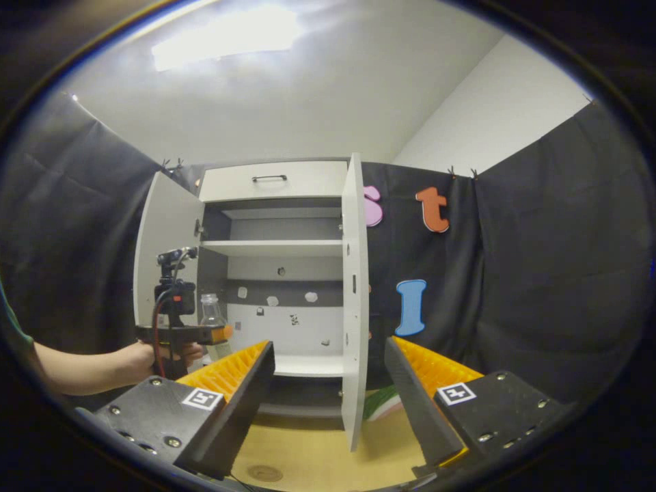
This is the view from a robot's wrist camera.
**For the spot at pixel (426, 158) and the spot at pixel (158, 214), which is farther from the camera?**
Farther: the spot at pixel (426, 158)

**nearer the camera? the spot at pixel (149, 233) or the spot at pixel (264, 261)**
The nearer one is the spot at pixel (149, 233).

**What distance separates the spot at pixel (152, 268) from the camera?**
The camera is 38.0 cm from the spot at pixel (152, 268).

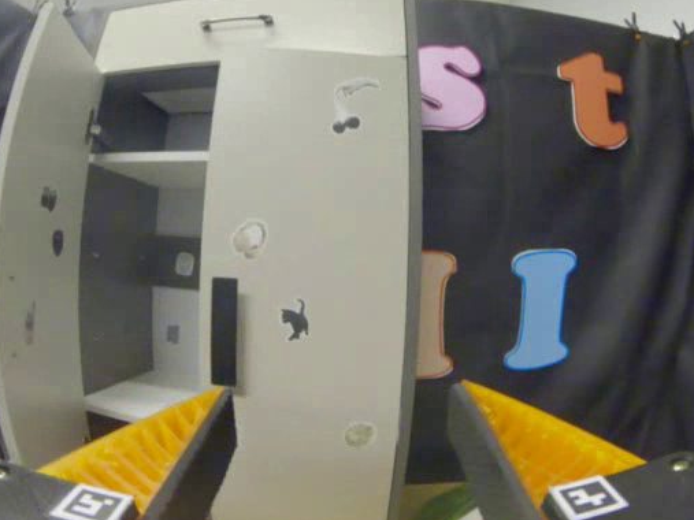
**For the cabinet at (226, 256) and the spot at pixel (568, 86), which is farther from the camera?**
Farther: the spot at pixel (568, 86)

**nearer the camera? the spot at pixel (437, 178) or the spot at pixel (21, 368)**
The nearer one is the spot at pixel (21, 368).

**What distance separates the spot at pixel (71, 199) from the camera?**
The camera is 54.4 cm from the spot at pixel (71, 199).

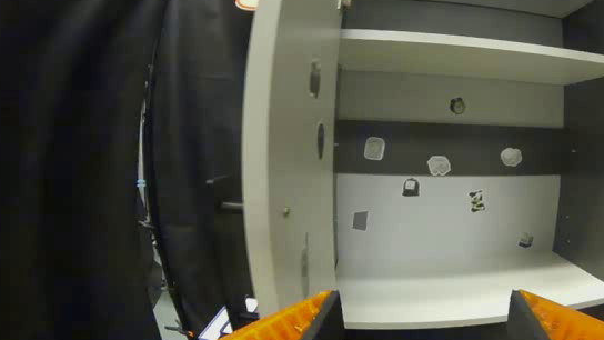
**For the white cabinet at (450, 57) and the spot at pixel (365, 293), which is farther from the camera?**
Farther: the spot at pixel (365, 293)

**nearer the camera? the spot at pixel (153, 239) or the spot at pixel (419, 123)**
The nearer one is the spot at pixel (419, 123).

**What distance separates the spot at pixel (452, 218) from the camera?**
The camera is 66.3 cm from the spot at pixel (452, 218).

